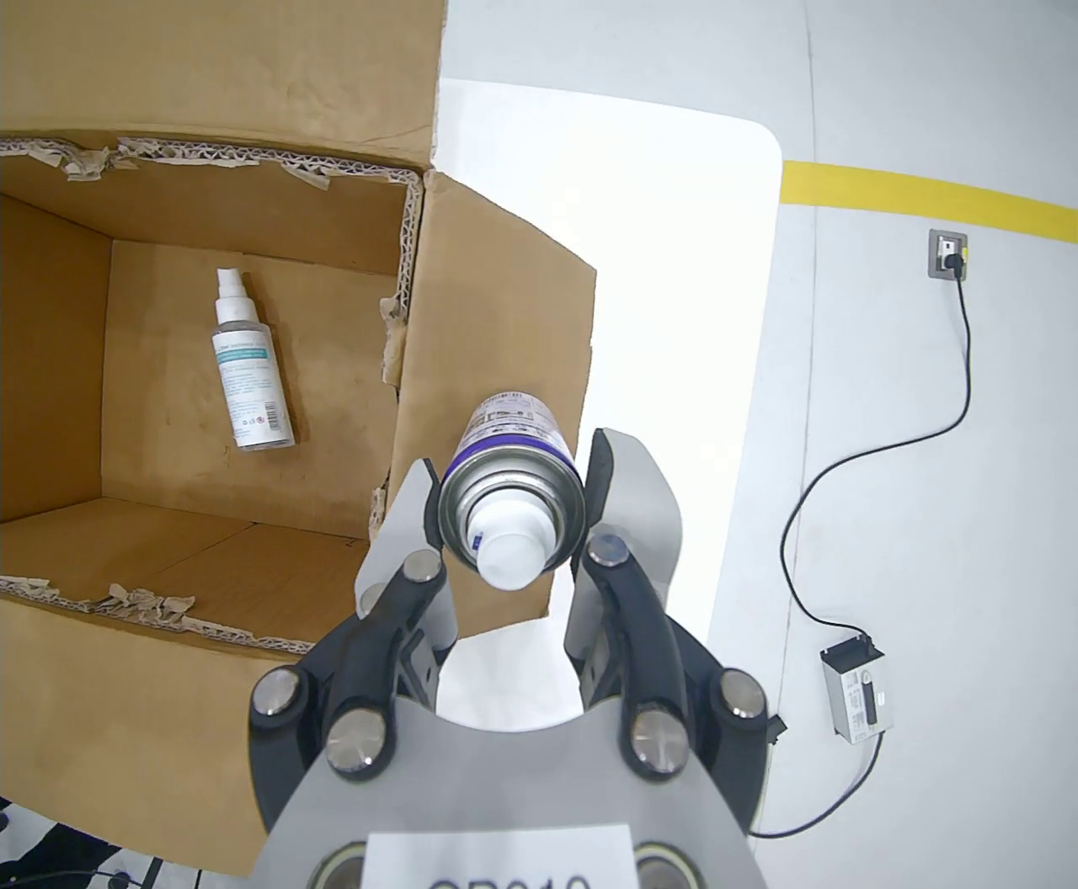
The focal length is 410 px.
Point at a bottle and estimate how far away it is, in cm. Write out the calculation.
Position in the image: (245, 353)
Endpoints: (225, 269), (266, 447)
Apparent size = sqrt((266 - 225)^2 + (447 - 269)^2) = 183 px
Physical size ≈ 13.6 cm
Distance from the camera = focal length * physical size / apparent size = 410 * 13.6 / 183 = 30.5 cm
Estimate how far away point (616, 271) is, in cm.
33.6
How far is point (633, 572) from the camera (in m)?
0.084
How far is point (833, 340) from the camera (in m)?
0.871
